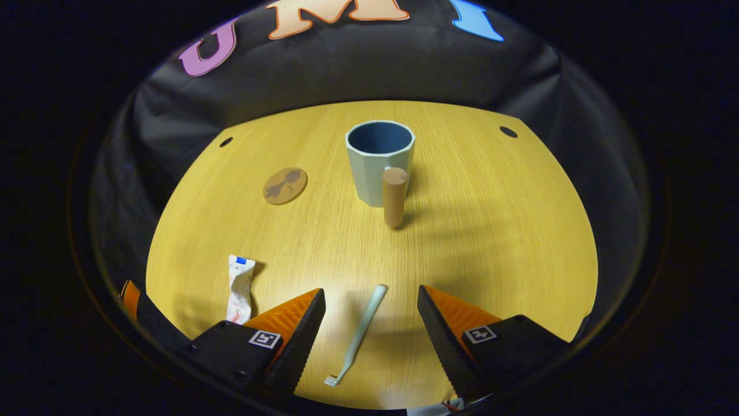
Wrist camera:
What's the depth of the surface at (405, 175) in this frame? A rough figure will do. -> 15cm.
If I'm looking through this camera, how far away is the surface at (353, 329)? A rough figure will do. -> 17cm.
If I drew a straight line from the surface at (275, 233) to the surface at (357, 324), how long would it be? A rough figure will do. -> 18cm.
Can you tell me which is farther away, the surface at (501, 123) or the surface at (275, 233)? -> The surface at (501, 123).
Is the surface at (409, 221) in excess of 40cm from the lens? (Y/N) -> N.
From where this photo was taken, how far away is the surface at (357, 324)? A rough figure will do. -> 17cm.
I'm wondering how far the surface at (353, 329) is from the surface at (409, 221). A rough figure will do. -> 17cm.
